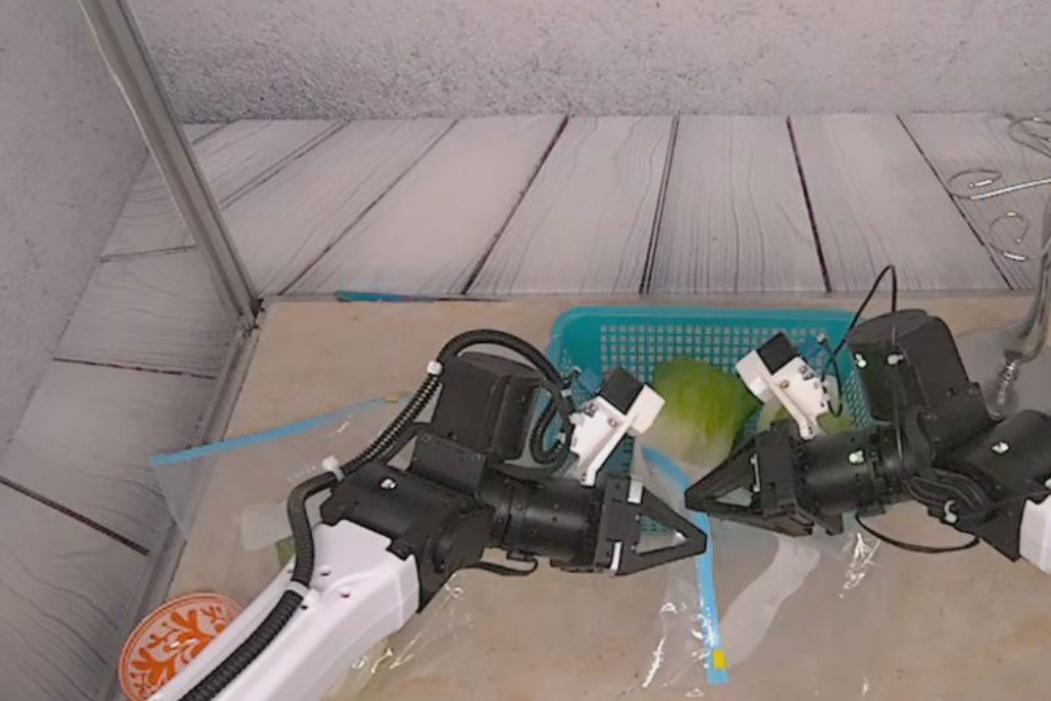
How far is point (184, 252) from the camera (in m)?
1.152
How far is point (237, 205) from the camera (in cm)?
116.3
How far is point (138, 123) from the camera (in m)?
1.039
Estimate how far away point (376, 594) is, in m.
0.533
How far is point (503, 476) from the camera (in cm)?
66.4
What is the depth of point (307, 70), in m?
1.036
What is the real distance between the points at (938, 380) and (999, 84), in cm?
56.2
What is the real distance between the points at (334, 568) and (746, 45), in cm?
71.4
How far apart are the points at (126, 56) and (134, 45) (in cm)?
1.5
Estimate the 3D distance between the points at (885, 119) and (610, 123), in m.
0.303
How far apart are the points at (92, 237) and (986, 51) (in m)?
0.914
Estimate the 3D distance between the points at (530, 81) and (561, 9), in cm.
9.0
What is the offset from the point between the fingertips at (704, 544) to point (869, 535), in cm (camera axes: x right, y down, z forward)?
11.1, -1.5, -5.0
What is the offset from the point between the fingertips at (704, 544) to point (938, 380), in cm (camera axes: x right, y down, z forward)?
14.3, -12.2, -10.4
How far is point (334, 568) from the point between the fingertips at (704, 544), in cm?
28.6
